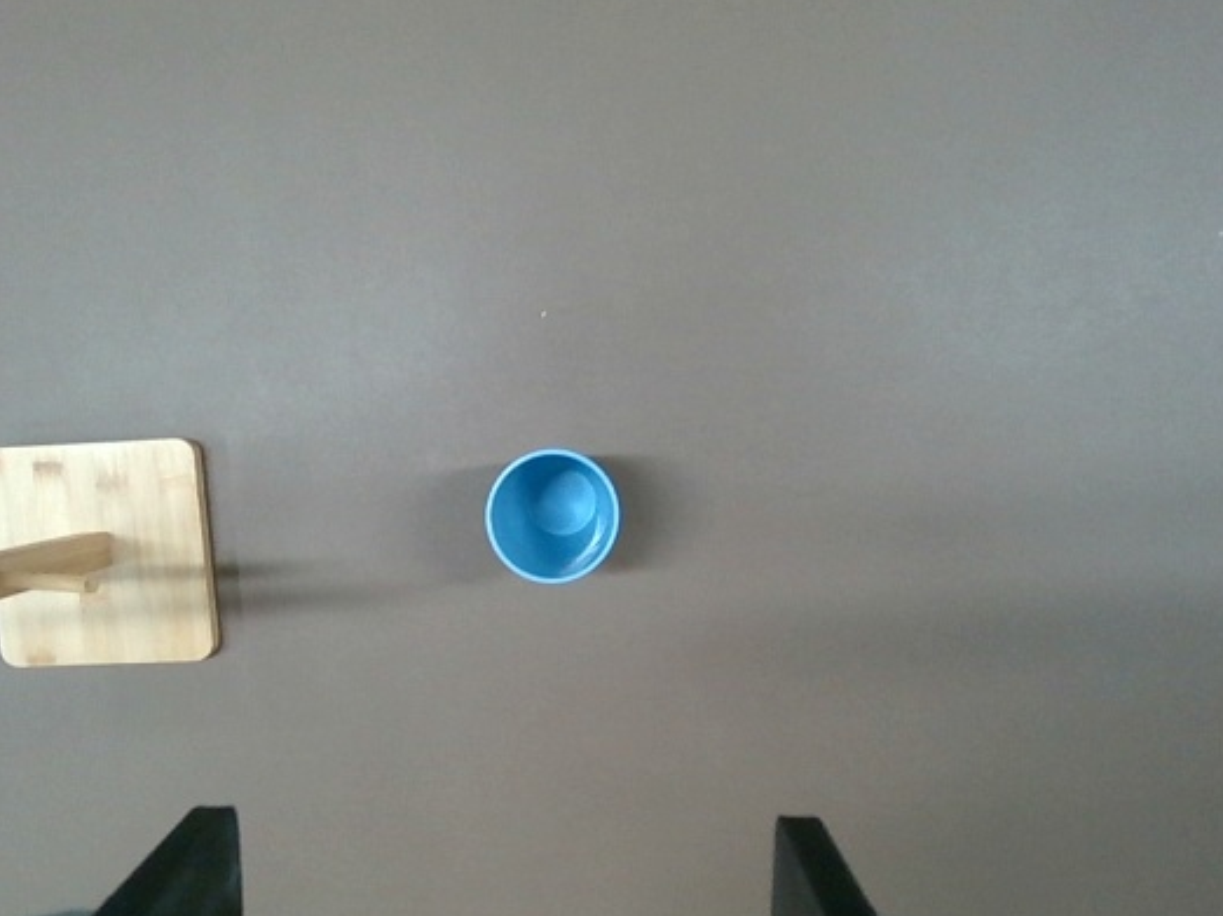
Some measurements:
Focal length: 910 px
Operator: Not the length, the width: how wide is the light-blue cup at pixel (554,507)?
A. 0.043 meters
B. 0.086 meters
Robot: B. 0.086 meters
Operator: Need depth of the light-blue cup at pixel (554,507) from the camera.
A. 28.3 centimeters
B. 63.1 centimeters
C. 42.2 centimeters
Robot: B. 63.1 centimeters
